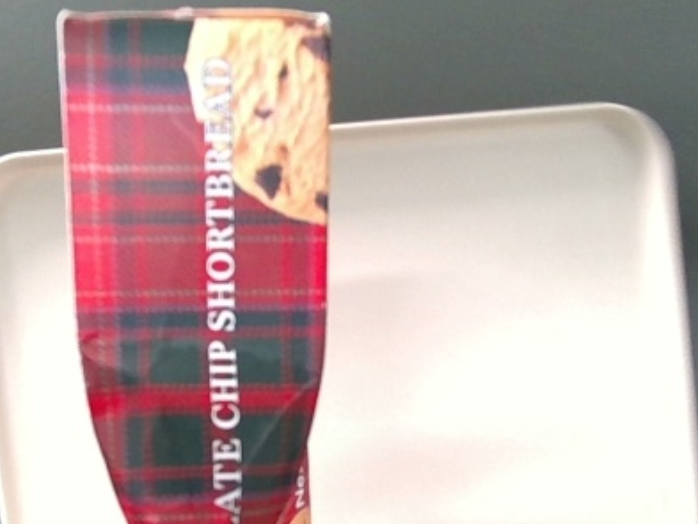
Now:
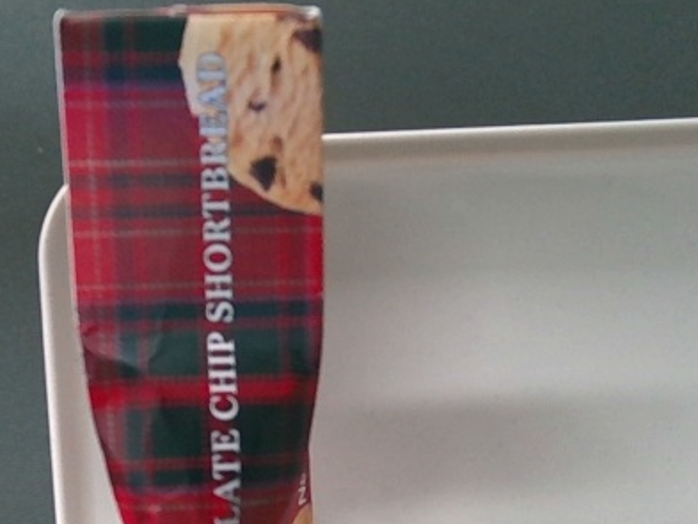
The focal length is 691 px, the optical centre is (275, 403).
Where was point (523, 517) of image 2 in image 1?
hidden
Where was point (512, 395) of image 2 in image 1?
hidden
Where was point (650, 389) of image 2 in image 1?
hidden
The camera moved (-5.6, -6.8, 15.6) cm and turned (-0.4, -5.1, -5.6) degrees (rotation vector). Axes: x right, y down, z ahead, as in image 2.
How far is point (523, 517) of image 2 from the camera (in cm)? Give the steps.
Same point in image 1: hidden, so can't triangulate
Estimated depth ≈ 22.5 cm
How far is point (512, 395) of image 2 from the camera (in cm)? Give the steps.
Same point in image 1: hidden, so can't triangulate
Estimated depth ≈ 22.5 cm
